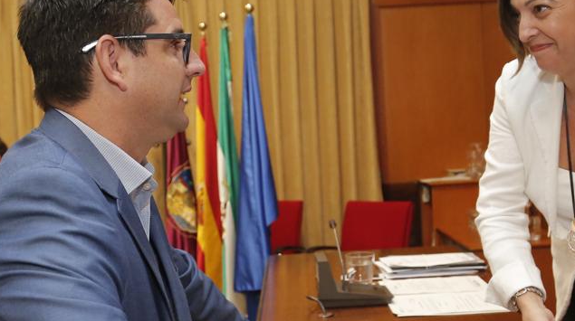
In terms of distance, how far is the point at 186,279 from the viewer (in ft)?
5.17

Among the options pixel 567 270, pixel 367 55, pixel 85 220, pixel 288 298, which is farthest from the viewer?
pixel 367 55

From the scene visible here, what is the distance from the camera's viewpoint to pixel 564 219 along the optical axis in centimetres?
164

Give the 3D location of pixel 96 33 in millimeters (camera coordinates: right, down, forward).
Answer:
(-314, -211, 1223)

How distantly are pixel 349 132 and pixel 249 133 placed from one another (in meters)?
1.41

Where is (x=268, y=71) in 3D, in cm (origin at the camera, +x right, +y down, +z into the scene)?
(-15, -72, 596)

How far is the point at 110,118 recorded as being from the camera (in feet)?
4.04

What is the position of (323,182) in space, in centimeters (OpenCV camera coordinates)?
(29, 17, 601)

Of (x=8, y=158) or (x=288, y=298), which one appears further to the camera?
(x=288, y=298)

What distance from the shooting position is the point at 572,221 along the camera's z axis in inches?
63.7

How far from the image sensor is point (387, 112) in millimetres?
6118

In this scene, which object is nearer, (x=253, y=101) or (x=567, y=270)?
(x=567, y=270)

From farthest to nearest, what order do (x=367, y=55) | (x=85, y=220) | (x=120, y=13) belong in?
(x=367, y=55) → (x=120, y=13) → (x=85, y=220)

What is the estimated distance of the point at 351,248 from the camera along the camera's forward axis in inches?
170

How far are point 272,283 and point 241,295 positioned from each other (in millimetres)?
2122

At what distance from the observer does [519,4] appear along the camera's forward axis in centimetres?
155

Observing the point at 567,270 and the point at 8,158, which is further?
the point at 567,270

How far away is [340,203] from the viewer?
5979 millimetres

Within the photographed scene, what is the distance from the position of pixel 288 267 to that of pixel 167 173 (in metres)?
1.92

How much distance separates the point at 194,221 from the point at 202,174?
0.29 meters

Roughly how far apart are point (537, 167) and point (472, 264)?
0.86m

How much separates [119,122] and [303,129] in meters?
4.77

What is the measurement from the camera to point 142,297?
1130 mm
